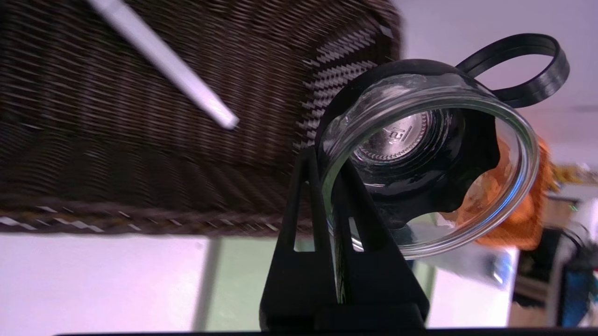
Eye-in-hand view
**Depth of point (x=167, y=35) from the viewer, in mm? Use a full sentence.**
The camera sees point (x=167, y=35) at a depth of 240mm.

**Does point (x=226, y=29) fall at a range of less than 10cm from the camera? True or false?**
False

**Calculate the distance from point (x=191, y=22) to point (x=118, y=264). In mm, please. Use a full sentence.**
The distance from point (x=191, y=22) to point (x=118, y=264) is 207mm.

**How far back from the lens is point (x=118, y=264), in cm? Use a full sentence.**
From the viewpoint of this photo, point (x=118, y=264) is 24.2cm away.

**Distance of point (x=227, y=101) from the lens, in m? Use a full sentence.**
From where the picture was taken, point (x=227, y=101) is about 0.270m away.

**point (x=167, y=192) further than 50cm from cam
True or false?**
False

